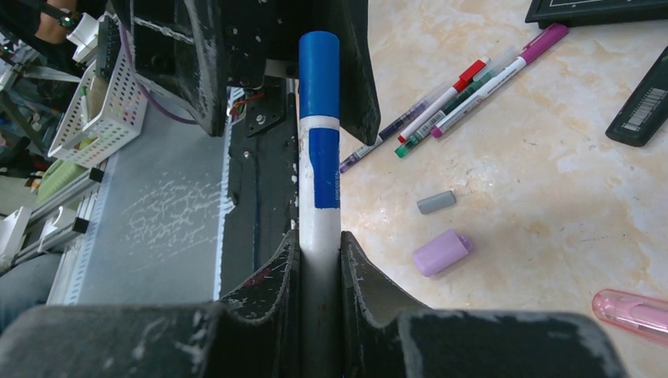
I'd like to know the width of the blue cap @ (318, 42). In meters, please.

0.014

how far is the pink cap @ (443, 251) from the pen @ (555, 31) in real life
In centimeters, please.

21.4

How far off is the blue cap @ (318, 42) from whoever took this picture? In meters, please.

0.119

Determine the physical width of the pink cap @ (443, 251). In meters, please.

0.023

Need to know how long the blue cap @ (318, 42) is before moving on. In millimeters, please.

30

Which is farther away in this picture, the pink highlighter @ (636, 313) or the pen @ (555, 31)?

pen

